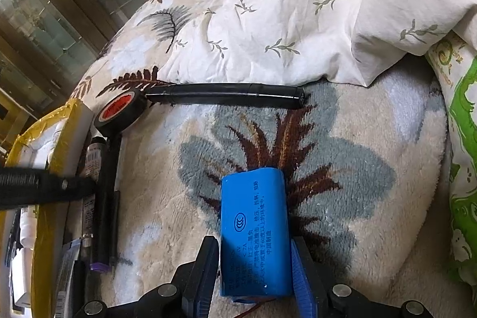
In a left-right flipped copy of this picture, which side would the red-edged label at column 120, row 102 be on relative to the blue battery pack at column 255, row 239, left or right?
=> Right.
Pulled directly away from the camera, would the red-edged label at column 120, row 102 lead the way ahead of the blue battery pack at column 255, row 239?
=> Yes.
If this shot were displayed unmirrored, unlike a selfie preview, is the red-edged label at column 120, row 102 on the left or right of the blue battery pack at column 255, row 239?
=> Left.
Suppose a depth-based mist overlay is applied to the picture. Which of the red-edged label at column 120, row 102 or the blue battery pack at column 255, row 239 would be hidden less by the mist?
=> The blue battery pack.
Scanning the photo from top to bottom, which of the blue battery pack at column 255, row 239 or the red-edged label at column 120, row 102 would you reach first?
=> The red-edged label.
